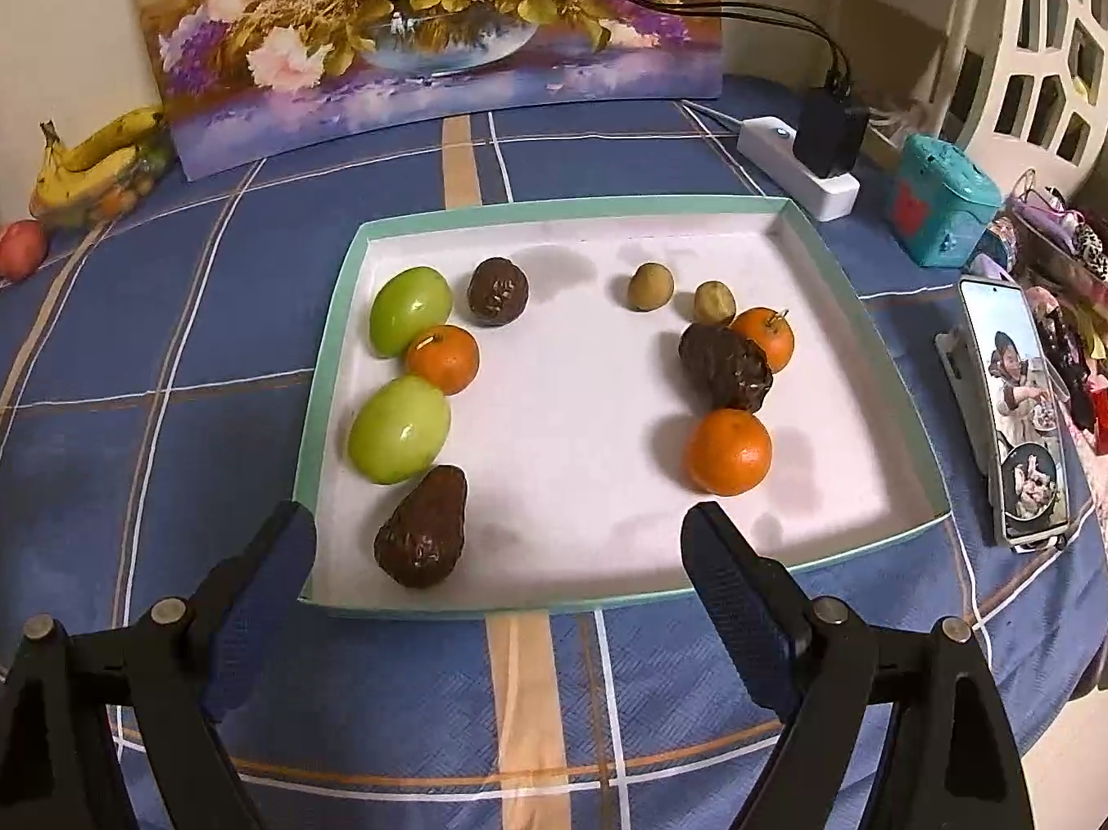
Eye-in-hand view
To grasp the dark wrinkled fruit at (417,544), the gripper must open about 3.1 cm.
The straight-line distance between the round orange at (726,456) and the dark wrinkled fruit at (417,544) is 12.7 cm.
